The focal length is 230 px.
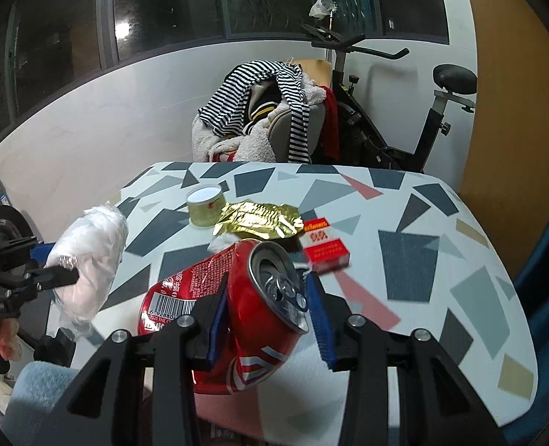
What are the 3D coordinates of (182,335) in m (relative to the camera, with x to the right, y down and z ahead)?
(-0.032, 0.039, 0.067)

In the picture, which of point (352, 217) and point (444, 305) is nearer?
point (444, 305)

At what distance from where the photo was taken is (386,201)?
41.9 centimetres

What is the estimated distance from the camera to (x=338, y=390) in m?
0.17

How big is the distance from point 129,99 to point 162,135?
0.947ft

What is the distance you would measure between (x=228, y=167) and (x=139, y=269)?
40.0 cm

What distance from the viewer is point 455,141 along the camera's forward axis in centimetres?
78.5

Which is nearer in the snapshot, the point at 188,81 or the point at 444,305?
the point at 444,305

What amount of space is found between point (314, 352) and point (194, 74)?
4.233 ft

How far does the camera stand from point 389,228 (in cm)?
35.1

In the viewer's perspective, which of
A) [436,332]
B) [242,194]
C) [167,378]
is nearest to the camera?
[167,378]

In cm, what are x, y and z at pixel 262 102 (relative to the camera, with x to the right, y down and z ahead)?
(-4.6, -47.8, 80.4)

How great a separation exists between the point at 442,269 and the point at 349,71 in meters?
1.42

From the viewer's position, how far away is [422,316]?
214 mm

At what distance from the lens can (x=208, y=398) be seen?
17.2 cm

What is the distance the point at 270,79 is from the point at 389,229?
750 mm

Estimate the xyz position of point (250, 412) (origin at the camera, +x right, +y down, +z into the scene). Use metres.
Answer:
(-0.022, 0.183, 0.160)

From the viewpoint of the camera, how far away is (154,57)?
0.80 m

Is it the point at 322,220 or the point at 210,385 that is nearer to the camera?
the point at 210,385

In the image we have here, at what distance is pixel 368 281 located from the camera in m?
0.27

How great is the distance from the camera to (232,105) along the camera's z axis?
0.87m

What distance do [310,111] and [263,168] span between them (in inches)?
14.99

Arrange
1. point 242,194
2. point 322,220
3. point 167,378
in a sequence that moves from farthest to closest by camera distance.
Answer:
point 242,194, point 322,220, point 167,378
